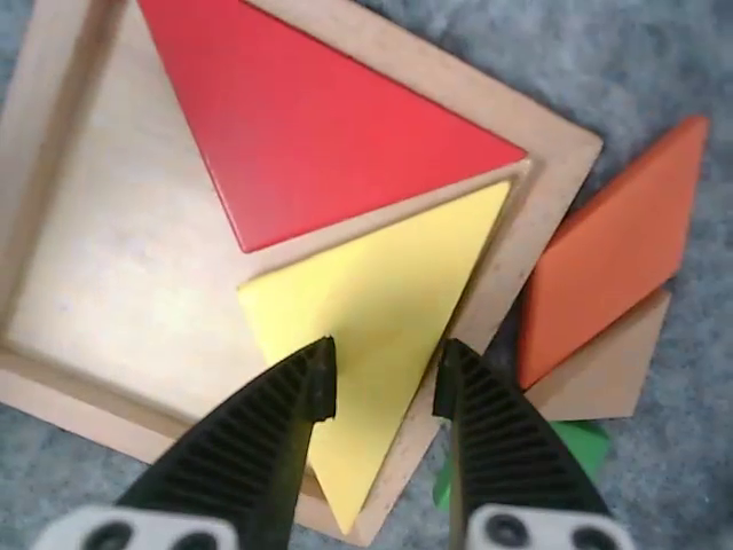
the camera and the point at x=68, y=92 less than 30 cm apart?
Yes.
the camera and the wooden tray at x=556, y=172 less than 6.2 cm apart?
No.
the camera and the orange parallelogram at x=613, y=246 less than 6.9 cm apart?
No.
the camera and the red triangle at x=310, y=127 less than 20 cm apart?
Yes.
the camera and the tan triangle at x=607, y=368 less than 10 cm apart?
No.
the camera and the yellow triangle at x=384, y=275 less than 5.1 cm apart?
No.
